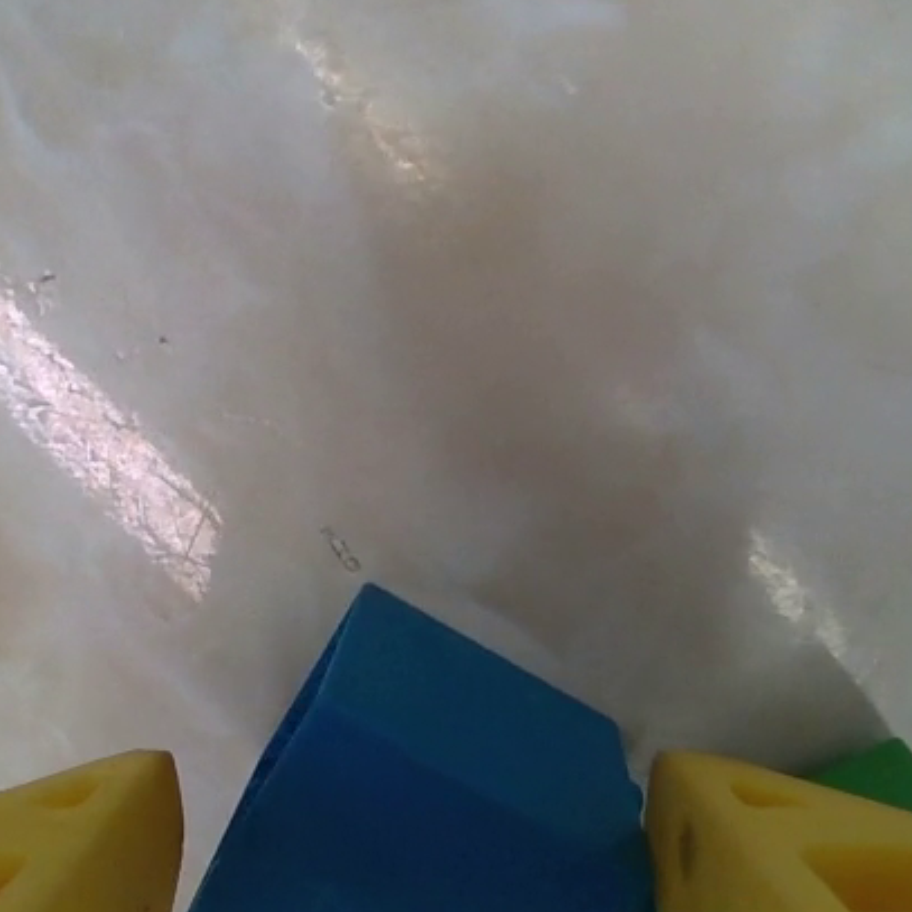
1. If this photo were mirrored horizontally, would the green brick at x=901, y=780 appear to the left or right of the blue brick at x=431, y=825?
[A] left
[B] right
[A]
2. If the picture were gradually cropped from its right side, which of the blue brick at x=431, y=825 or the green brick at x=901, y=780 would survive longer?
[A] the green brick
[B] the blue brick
[B]
